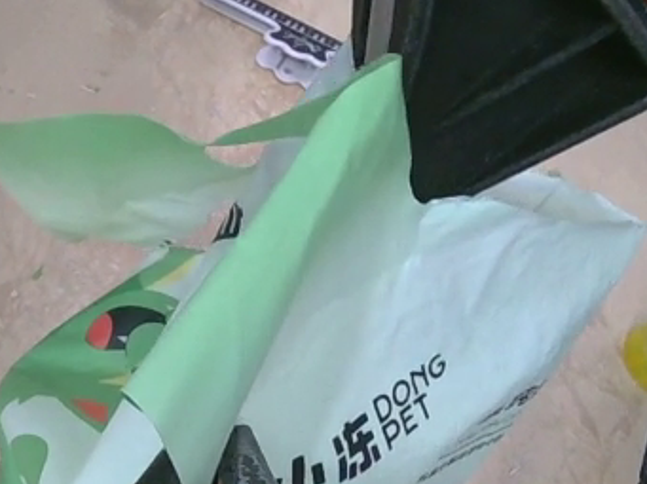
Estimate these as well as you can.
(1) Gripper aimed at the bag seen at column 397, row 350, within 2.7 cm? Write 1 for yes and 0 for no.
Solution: 0
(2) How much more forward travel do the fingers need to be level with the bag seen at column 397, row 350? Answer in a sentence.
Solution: Counting only the direction the gripper points, the bag seen at column 397, row 350 is ahead of the jaw tips by 3.5 cm.
